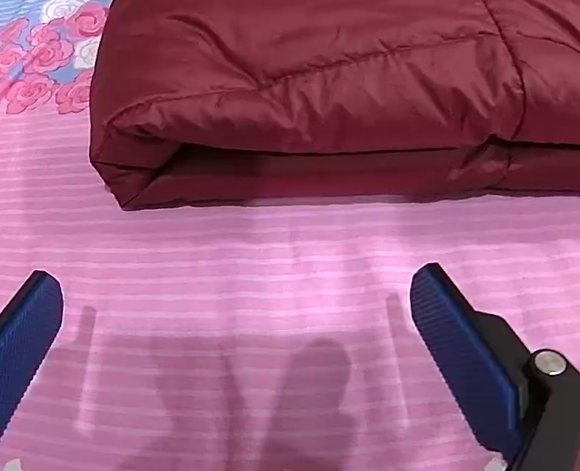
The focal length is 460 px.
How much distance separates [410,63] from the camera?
12.8cm

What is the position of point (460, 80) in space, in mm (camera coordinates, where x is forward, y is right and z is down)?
(127, 53, -44)

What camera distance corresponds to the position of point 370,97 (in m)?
0.130

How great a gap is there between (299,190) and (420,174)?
43 mm

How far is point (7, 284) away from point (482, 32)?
0.628 ft

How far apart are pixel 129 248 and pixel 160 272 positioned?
17 millimetres

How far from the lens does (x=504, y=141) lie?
14.5 centimetres

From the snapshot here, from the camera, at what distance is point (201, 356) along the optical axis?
13.9 cm

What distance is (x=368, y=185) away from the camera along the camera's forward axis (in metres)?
0.158

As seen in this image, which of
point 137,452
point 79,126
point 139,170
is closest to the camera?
point 137,452

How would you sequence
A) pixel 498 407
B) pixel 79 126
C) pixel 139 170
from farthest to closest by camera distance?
pixel 79 126 → pixel 139 170 → pixel 498 407

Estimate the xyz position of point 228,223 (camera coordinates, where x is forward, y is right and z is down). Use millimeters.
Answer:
(164, -22, -4)

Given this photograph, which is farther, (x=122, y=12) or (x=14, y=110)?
(x=14, y=110)

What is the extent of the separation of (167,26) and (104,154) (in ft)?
0.163

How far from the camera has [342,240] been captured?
6.24 inches

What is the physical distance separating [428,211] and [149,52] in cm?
11.3

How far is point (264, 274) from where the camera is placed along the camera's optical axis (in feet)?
0.506

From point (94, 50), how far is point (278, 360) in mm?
212

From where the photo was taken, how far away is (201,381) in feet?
0.441

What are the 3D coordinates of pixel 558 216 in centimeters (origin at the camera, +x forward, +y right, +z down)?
(15.9, 10.6, -0.2)

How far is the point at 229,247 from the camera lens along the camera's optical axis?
16.0 centimetres

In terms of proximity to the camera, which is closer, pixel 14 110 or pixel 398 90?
pixel 398 90

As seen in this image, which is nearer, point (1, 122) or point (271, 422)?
point (271, 422)
